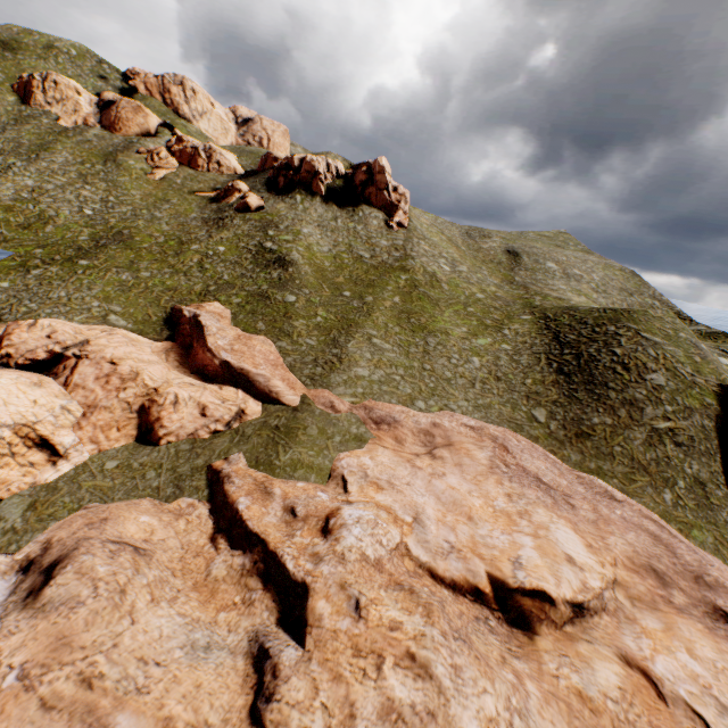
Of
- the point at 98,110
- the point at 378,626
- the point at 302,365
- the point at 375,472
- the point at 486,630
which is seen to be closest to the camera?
the point at 378,626

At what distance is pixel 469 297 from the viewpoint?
152 ft

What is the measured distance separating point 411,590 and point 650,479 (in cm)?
2201

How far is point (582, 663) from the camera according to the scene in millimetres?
14812

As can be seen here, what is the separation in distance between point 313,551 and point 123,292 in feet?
113

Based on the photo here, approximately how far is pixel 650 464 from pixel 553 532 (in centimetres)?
1352

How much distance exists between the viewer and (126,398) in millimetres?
24844

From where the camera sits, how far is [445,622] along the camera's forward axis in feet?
44.5

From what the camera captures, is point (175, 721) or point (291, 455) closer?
point (175, 721)

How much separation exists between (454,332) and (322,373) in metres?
15.7

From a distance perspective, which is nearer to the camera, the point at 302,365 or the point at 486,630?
the point at 486,630

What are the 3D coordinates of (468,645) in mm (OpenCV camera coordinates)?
(3760, 10169, 13148)

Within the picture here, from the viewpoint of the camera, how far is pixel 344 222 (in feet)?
185

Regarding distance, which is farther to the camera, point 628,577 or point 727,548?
point 727,548

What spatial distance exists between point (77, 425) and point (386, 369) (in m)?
22.5

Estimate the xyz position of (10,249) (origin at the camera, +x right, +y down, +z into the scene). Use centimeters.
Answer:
(-3954, -1280, 4075)

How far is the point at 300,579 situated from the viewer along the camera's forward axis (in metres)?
14.9

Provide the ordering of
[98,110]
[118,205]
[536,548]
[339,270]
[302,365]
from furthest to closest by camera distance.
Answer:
1. [98,110]
2. [118,205]
3. [339,270]
4. [302,365]
5. [536,548]

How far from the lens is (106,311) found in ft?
115

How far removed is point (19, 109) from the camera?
63.1m

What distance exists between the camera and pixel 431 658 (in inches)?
479

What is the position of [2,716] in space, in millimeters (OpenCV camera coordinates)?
(-9720, 9475, 9797)

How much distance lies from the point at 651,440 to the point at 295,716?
99.8 ft
